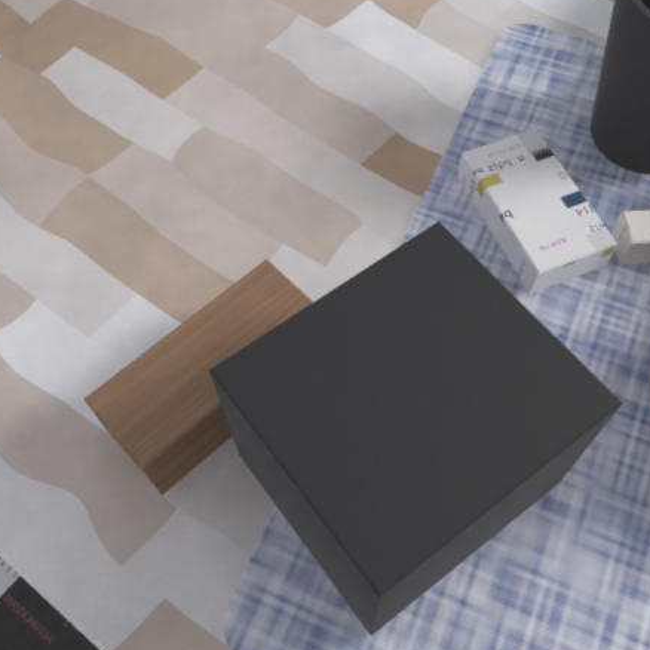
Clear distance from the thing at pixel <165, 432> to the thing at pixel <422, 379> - 0.3 inches
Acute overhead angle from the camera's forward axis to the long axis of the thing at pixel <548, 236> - 19 degrees
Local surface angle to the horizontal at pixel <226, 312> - 0 degrees
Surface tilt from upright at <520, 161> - 90 degrees
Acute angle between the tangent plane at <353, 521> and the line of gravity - 90 degrees
